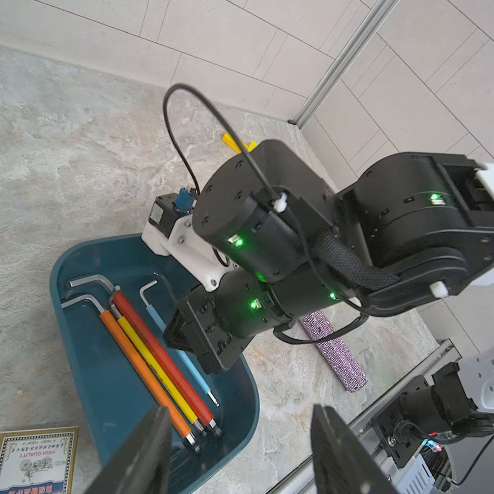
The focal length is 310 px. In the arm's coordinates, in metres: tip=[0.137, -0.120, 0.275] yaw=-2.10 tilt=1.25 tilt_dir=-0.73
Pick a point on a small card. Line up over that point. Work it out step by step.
Small card: pixel (33, 462)
Spot straight below the gripper: (87, 489)
Gap right in the picture ≈ -0.048 m
Gap up in the picture ≈ 0.013 m
Picture right, in the arm's axes = (cos(yaw), sin(yaw)) = (cos(-2.10), sin(-2.10)) = (-0.505, -0.863)
Picture up, in the arm's axes = (-sin(yaw), cos(yaw)) = (0.863, -0.505)
Move = gap right × picture right + gap up × picture up = -0.048 × (-0.505, -0.863) + 0.013 × (0.863, -0.505) = (0.035, 0.035) m
Goal = tip + move = (0.137, -0.120) + (0.035, 0.035) = (0.172, -0.085) m
Distance to move = √(0.035² + 0.035²) = 0.049 m
Lined up already (within 0.02 m)? 0.049 ≥ 0.02, so no
